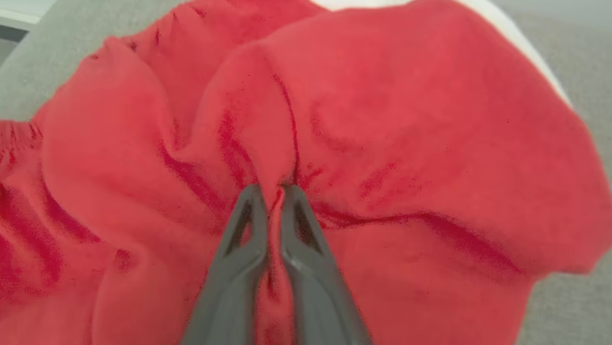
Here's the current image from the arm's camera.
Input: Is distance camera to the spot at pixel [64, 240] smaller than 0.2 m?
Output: yes
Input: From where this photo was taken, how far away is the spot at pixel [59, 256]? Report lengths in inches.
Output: Approximately 4.3 in.
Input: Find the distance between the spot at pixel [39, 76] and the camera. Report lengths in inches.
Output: Approximately 6.0 in.
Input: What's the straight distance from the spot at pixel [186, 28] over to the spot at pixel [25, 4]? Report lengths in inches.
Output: Somewhere around 18.7 in.
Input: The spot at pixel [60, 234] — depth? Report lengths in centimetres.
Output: 10.9 cm from the camera.
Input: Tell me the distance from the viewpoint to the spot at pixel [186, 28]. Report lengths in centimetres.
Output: That's 15.0 cm.
